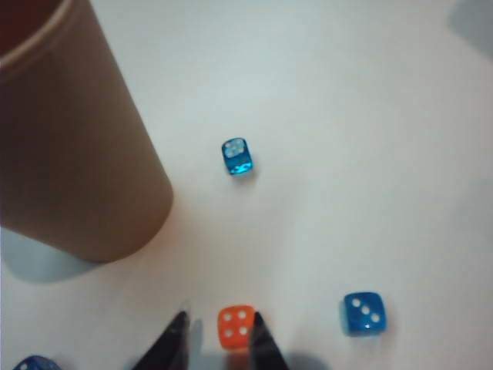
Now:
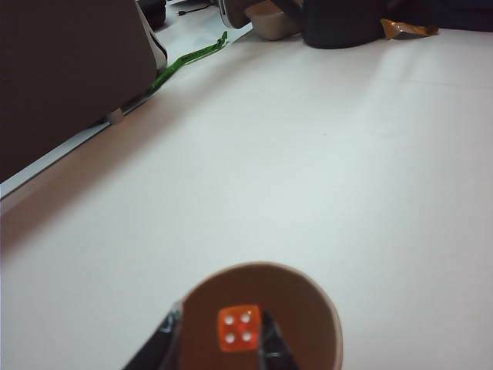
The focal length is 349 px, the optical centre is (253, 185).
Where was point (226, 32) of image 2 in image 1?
out of view
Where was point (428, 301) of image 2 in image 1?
[283, 52]
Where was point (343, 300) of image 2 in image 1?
[189, 71]
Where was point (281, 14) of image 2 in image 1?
out of view
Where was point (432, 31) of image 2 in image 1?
out of view
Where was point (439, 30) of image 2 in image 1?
out of view
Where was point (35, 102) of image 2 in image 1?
out of view
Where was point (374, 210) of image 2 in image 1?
out of view
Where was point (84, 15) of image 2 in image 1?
out of view
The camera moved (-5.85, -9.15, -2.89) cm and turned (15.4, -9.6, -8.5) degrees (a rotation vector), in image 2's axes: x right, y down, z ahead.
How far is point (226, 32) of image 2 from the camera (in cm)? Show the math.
In image 1: out of view, so can't triangulate
Depth by eye ≈ 71.6 cm
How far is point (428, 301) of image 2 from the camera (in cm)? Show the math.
In image 1: (283, 52)
Lens distortion: small
Corrected for the turn = (283, 52) rotated by (-15.4, 9.6, 8.5) degrees = (352, 159)
Shift in y = 159 − 301 = -142 px
Pixels from centre = 159 − 185 = -26 px
Depth = (focal length × move down − pixels from centre × move ahead) / shift = (349 × (-9.15) − (-26) × (-2.89)) / (-142) = (-3193.35 − 75.14) / (-142) = -3268.49 / (-142) = 23.0 cm
